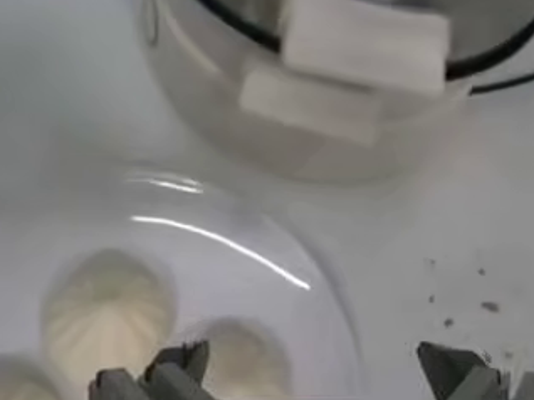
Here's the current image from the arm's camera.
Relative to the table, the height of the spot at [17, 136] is 0cm.
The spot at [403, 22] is 20cm above the table.
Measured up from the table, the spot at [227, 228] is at 2cm.
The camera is 38cm above the table.
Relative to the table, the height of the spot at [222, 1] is 16cm.
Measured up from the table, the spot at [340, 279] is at 0cm.
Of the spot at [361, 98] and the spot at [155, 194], the spot at [361, 98] is higher.
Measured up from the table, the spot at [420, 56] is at 19cm.
